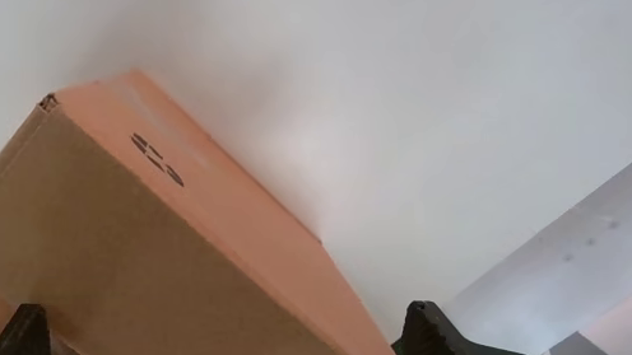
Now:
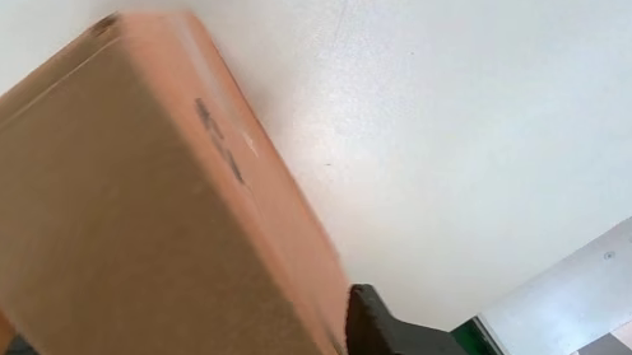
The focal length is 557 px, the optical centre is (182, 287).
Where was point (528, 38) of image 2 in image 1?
[442, 76]
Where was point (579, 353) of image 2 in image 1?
[550, 352]
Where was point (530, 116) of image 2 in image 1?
[453, 141]
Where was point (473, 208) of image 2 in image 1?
[413, 223]
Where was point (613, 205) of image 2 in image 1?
[536, 214]
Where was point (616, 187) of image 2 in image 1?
[536, 198]
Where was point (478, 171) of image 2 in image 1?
[413, 191]
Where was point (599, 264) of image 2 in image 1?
[560, 266]
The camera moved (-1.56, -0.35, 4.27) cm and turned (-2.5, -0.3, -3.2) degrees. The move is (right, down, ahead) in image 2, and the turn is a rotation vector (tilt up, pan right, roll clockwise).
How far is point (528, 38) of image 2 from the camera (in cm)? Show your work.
Same point in image 1: (442, 76)
Lens distortion: small
Without the rotation = (442, 76) rotated by (2.5, 0.3, 3.2) degrees = (462, 63)
Shift in x = 462 - 528 = -66 px
Pixels from centre = 462 - 182 = 280 px
Depth = (focal length * move right - pixels from centre * move ahead) / shift = (557 * (-1.56) - 280 * 4.27) / (-66) = (-868.92 - 1195.6) / (-66) = -2064.52 / (-66) = 31.3 cm
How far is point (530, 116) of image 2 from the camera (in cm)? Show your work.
Same point in image 1: (453, 141)
Lens distortion: small
Without the rotation = (453, 141) rotated by (2.5, 0.3, 3.2) degrees = (468, 130)
Shift in x = 468 - 530 = -62 px
Pixels from centre = 468 - 182 = 286 px
Depth = (focal length * move right - pixels from centre * move ahead) / shift = (557 * (-1.56) - 286 * 4.27) / (-62) = (-868.92 - 1221.22) / (-62) = -2090.14 / (-62) = 33.7 cm
